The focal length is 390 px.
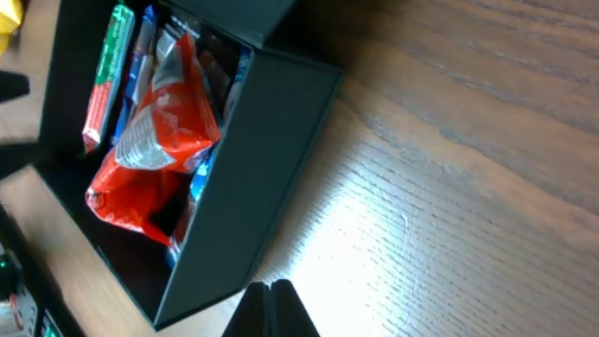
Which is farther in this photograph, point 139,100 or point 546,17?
point 139,100

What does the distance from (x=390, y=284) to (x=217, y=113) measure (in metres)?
0.142

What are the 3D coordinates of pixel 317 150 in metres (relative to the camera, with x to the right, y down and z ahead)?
(0.011, -0.012, 0.246)

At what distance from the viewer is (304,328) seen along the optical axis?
0.069 meters

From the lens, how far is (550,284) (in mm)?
183

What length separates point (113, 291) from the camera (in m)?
0.404

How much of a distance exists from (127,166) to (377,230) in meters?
0.151

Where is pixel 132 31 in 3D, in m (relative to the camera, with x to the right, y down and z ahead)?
(-0.130, -0.106, 0.287)

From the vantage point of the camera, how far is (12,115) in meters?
0.532

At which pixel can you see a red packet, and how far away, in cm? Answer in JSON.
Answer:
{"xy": [155, 135], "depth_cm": 20.8}

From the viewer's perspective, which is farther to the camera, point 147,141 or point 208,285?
point 208,285

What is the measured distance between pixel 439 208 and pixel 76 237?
16.60 inches

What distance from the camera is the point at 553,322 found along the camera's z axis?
18.4 cm

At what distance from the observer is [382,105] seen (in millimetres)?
220

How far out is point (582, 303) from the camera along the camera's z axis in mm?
177

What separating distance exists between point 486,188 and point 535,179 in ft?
0.066

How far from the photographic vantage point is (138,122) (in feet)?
0.718

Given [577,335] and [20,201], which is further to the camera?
[20,201]
